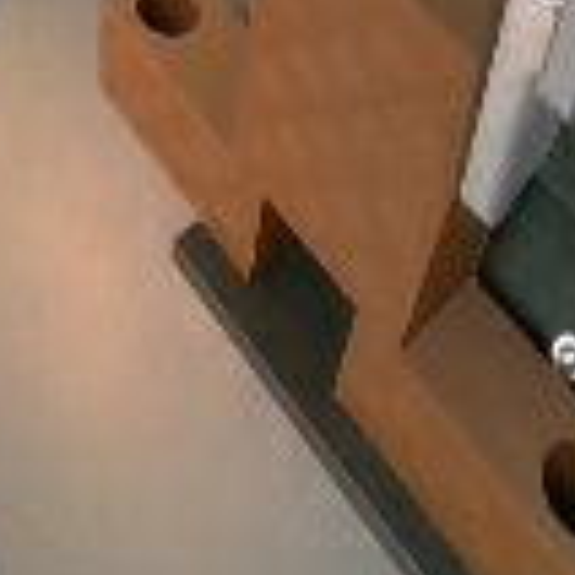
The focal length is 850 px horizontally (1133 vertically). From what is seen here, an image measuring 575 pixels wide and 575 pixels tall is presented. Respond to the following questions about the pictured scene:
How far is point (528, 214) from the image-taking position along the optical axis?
23.3 centimetres

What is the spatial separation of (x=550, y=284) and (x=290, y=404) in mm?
74

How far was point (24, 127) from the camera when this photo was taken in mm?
323

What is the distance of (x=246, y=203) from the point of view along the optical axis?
0.229m

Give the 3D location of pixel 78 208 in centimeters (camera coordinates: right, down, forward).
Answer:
(-7.8, -2.2, 31.1)

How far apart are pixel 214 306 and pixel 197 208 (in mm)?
23

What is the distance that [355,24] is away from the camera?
0.171m

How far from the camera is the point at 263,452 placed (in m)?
0.278

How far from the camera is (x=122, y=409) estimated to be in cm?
30.3

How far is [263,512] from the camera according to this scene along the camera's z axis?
27.8cm

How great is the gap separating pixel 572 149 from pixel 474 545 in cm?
8.5

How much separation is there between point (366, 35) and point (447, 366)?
2.69 inches

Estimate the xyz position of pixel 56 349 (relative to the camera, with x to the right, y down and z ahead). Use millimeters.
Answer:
(-86, 17, 316)

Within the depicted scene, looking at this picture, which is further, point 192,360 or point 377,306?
point 192,360

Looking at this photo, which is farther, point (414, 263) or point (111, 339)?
point (111, 339)

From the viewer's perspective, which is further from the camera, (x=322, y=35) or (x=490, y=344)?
(x=490, y=344)

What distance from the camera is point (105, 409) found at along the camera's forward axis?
1.002 feet

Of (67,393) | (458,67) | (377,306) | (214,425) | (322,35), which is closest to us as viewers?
(458,67)

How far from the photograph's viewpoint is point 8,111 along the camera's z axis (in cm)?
32.7

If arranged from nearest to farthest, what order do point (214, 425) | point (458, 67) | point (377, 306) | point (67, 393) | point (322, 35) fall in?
point (458, 67)
point (322, 35)
point (377, 306)
point (214, 425)
point (67, 393)

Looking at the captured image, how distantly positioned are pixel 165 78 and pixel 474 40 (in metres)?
0.108

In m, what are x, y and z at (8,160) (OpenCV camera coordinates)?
(-0.110, -0.038, 0.327)
